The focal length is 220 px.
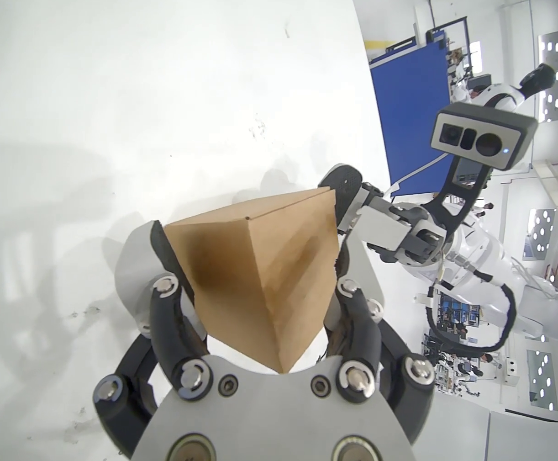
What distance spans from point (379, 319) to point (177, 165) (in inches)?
5.91

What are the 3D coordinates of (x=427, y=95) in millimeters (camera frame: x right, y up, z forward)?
(586, 532, 840)

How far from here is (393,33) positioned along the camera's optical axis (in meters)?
3.29

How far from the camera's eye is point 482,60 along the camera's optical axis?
4.56 meters

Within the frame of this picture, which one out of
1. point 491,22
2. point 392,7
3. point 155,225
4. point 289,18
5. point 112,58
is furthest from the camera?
point 491,22

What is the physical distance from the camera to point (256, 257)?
0.305 feet

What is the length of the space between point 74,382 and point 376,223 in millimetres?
200

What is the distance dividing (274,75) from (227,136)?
10.4cm

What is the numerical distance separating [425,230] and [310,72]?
24.5 centimetres

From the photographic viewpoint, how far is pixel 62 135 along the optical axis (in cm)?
10.2

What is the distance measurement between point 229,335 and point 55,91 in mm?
159

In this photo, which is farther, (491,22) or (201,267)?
(491,22)

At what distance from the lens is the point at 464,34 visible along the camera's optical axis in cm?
271.1

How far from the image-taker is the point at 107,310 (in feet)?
0.38

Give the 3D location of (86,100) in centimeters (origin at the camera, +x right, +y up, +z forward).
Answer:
(-10.4, 7.1, 11.0)

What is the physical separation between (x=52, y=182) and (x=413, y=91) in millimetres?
1137

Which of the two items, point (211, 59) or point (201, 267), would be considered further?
point (211, 59)

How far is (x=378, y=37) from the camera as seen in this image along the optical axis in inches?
114.33

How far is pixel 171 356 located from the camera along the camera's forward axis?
0.200 feet

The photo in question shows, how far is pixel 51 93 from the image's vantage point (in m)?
0.10

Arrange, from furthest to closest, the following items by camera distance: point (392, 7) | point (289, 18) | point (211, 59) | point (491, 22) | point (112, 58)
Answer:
1. point (491, 22)
2. point (392, 7)
3. point (289, 18)
4. point (211, 59)
5. point (112, 58)

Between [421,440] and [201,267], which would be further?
[421,440]

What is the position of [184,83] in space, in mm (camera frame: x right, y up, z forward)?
(-68, 106, 153)
